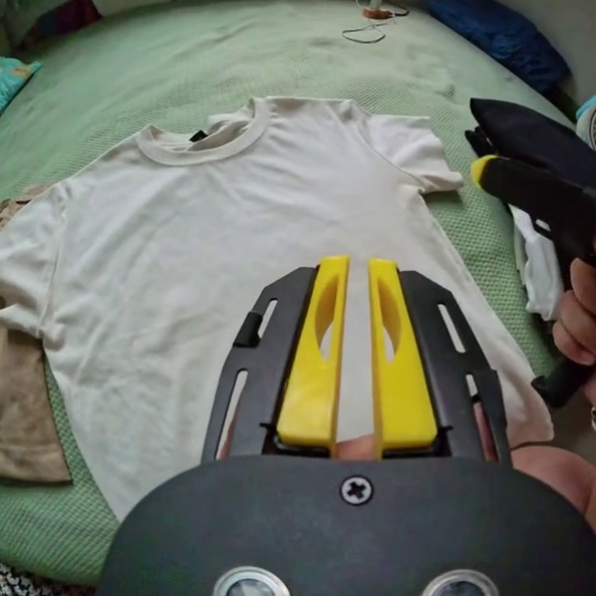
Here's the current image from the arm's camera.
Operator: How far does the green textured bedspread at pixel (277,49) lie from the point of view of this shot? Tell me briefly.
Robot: Estimated at 55 centimetres.
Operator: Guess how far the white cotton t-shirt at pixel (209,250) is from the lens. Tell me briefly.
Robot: Looks like 33 centimetres.
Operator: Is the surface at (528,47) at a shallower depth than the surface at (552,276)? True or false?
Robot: False
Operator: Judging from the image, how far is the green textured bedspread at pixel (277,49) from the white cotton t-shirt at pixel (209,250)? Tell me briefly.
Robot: Straight line: 61 centimetres.
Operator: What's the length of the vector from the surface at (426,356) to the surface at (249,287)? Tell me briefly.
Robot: Just about 26 centimetres.
